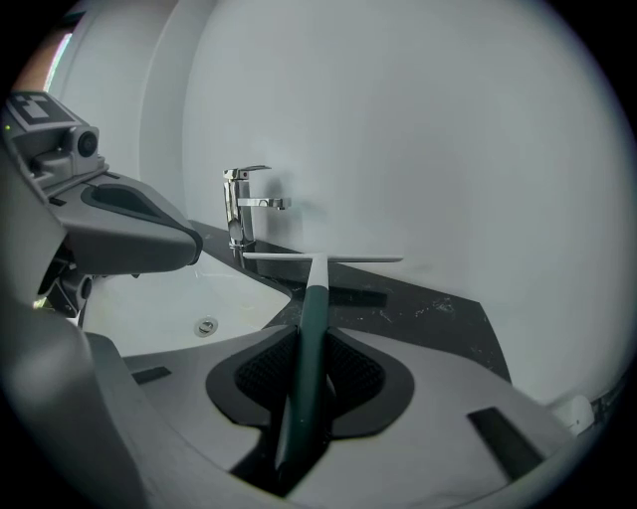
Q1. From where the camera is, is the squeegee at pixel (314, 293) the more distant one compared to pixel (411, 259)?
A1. Nope

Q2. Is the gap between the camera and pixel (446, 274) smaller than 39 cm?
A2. Yep

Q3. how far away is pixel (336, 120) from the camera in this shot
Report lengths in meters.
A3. 0.208 m

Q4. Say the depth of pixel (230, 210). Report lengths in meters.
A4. 0.284 m

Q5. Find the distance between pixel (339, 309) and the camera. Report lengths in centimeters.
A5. 18.3 cm

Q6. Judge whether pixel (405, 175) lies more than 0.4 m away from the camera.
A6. Nope

